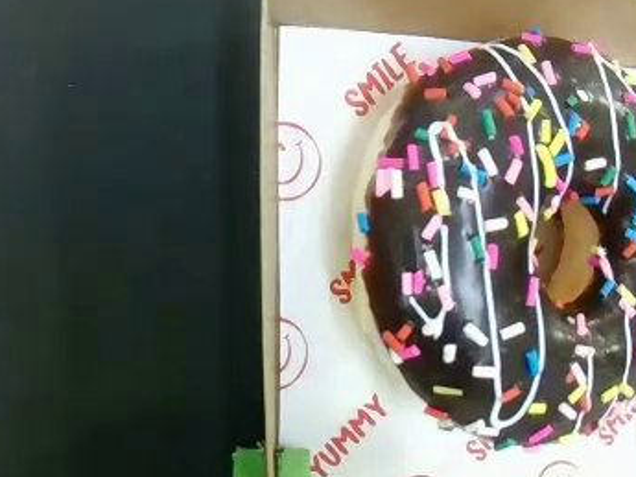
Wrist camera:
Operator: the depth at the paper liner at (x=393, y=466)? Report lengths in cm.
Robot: Approx. 16.0 centimetres.
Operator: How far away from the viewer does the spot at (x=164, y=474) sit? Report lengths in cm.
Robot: Approx. 14.2 centimetres.
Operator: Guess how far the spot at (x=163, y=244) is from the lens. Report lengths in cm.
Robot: Approx. 13.5 centimetres.
